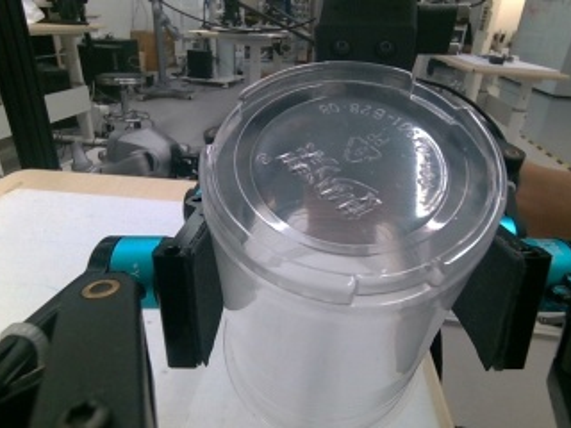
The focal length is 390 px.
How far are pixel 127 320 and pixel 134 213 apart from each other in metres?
0.465

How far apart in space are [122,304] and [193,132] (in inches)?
114.27

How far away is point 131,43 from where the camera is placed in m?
3.590

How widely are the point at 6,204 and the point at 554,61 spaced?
18.794ft

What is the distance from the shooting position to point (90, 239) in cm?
43.6

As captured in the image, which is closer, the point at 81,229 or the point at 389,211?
the point at 389,211

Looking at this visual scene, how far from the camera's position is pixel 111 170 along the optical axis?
5.932 feet

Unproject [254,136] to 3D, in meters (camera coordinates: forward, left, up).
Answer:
(0.091, 0.007, 0.018)

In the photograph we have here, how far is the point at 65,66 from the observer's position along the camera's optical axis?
2.604 m

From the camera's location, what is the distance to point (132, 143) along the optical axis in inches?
74.53

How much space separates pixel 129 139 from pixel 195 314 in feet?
6.592

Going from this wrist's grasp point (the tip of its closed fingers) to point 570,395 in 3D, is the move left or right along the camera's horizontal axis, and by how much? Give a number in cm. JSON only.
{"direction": "right", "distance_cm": 3.9}

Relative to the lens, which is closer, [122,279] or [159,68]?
[122,279]

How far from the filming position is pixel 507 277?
80mm

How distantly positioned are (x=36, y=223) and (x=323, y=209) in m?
0.486

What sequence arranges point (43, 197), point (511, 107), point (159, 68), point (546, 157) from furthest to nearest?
1. point (159, 68)
2. point (546, 157)
3. point (511, 107)
4. point (43, 197)

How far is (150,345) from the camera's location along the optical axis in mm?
304

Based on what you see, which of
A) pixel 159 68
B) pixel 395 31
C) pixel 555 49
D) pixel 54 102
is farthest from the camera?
pixel 555 49

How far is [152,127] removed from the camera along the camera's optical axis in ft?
6.780

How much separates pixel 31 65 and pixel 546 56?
17.998 ft

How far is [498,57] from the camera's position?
2592 mm

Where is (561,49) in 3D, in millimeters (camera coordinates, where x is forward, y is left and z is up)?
(4469, -3287, 1970)

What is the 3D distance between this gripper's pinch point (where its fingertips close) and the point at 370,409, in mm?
52

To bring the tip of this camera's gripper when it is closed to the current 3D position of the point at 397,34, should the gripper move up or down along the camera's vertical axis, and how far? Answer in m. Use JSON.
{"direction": "up", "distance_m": 0.088}

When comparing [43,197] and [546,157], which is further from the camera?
[546,157]

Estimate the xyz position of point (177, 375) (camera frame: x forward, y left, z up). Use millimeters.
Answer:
(283, 78, -117)

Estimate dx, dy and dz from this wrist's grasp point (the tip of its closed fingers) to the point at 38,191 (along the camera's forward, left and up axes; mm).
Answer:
(426, 352, 38)
